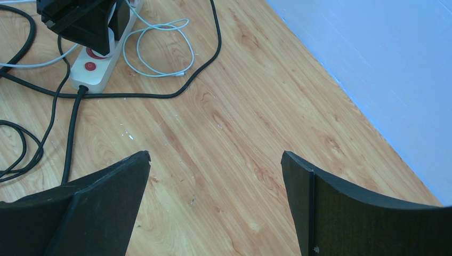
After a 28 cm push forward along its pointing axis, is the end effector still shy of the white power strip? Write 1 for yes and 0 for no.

0

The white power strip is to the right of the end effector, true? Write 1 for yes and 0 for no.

0

